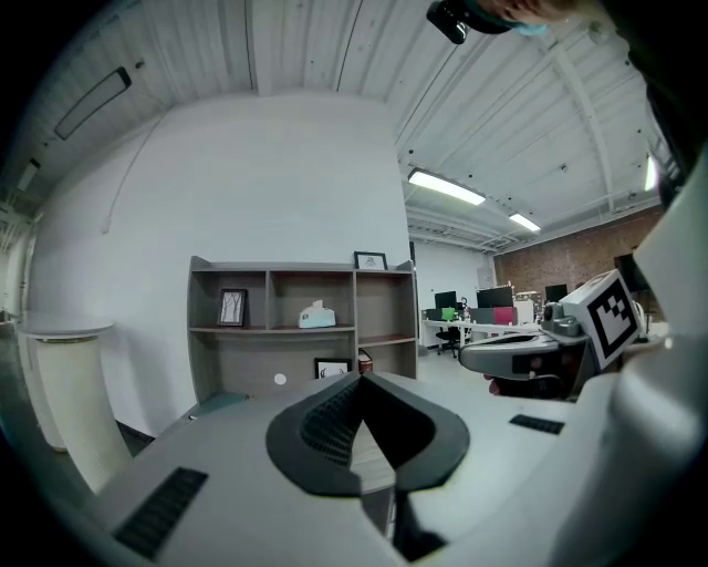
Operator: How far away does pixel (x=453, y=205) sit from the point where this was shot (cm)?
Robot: 255.5 centimeters.
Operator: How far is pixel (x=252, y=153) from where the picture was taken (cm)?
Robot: 69.3 centimeters.
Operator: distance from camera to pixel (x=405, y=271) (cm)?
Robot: 66.2 centimeters.
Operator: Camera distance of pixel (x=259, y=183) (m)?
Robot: 0.686 meters.
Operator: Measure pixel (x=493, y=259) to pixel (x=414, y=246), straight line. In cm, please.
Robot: 291.8 centimeters.
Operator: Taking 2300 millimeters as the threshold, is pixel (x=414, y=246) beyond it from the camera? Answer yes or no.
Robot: Yes.
